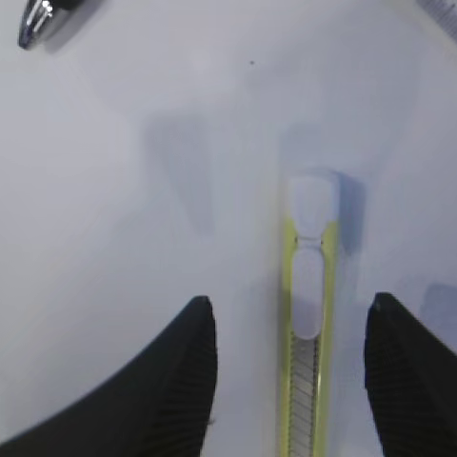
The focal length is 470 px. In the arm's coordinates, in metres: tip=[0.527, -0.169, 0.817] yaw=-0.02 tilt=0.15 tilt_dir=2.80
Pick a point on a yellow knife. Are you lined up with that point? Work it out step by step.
Yellow knife: pixel (307, 315)
Spot straight below the gripper: (292, 288)
Offset right in the picture ≈ 0.004 m
Offset up in the picture ≈ -0.008 m
Picture right, in the arm's axes = (cos(yaw), sin(yaw)) = (cos(-0.02), sin(-0.02)) = (1.000, -0.020)
Picture up, in the arm's axes = (-sin(yaw), cos(yaw)) = (0.020, 1.000)
Move = offset right * picture right + offset up * picture up = 0.004 * (1.000, -0.020) + (-0.008) * (0.020, 1.000) = (0.004, -0.008) m
Target = tip + move = (0.527, -0.169) + (0.004, -0.008) = (0.531, -0.177) m
Length of the move = sqrt(0.004^2 + (-0.008)^2) = 0.009 m
Lined up (within 0.02 m)? 0.009 < 0.02, so yes
